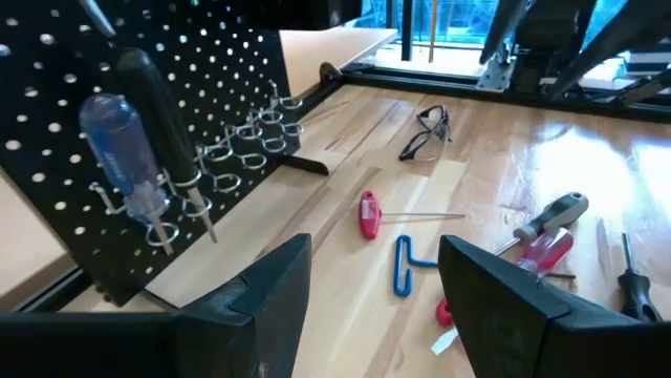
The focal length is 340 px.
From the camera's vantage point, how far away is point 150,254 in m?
0.322

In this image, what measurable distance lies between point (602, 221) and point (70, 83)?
1.693ft

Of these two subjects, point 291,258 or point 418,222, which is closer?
point 291,258

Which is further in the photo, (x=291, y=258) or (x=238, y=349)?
(x=291, y=258)

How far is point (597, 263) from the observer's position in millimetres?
334

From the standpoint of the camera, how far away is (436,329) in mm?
294

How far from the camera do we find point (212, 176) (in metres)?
0.352

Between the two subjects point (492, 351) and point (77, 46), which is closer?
point (492, 351)

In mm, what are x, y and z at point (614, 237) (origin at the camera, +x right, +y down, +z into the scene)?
(295, 49, 358)

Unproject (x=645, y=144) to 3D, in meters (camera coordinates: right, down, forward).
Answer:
(0.447, -0.070, 0.489)

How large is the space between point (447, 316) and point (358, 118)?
0.415 m

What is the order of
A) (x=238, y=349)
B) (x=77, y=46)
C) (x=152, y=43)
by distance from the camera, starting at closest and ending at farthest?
(x=238, y=349), (x=77, y=46), (x=152, y=43)

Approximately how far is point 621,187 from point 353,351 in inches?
15.41

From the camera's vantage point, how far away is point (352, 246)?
377mm

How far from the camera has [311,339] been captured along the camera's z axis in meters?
0.295

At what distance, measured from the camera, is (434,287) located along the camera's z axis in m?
0.327

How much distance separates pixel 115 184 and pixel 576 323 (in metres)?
0.233

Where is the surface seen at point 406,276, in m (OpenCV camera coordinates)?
(0.067, 0.084, 0.338)

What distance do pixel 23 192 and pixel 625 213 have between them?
22.20 inches

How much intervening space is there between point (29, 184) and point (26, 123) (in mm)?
41

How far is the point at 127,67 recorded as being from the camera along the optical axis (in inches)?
8.56

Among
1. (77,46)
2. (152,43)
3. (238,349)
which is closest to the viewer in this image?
(238,349)

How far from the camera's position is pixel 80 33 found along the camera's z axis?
232 mm
